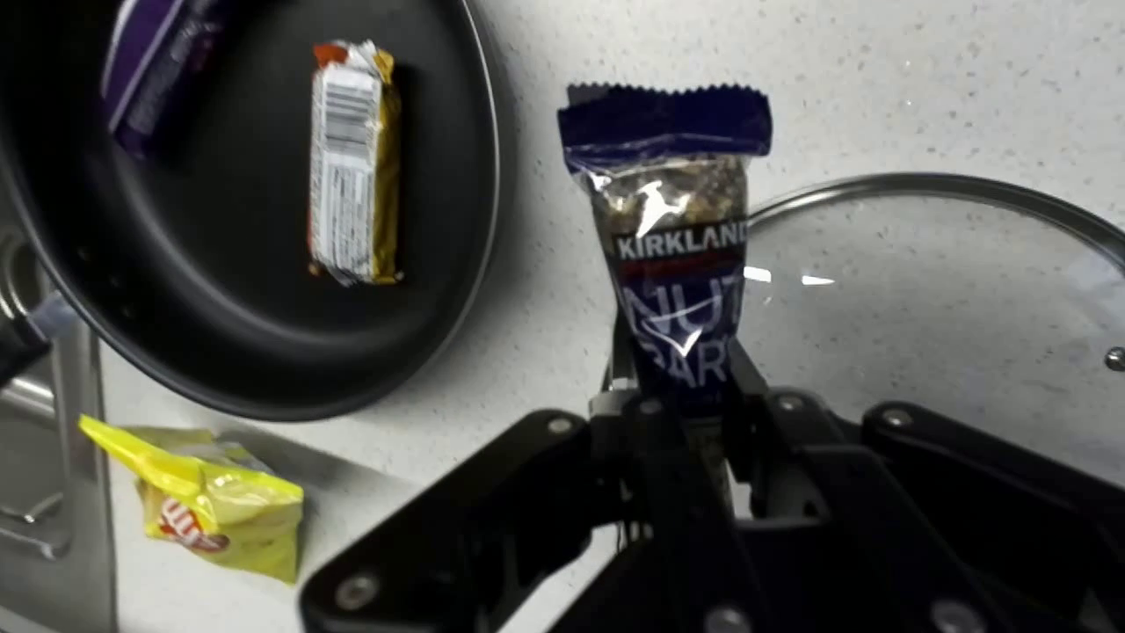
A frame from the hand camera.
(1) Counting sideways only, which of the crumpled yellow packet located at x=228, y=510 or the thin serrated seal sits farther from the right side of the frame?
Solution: the crumpled yellow packet
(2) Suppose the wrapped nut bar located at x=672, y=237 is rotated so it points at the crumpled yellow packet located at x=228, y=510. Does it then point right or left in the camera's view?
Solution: left
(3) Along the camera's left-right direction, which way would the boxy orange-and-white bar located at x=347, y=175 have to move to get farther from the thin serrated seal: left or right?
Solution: left
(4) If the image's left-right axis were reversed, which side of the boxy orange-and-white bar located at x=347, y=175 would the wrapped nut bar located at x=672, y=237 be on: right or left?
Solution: left
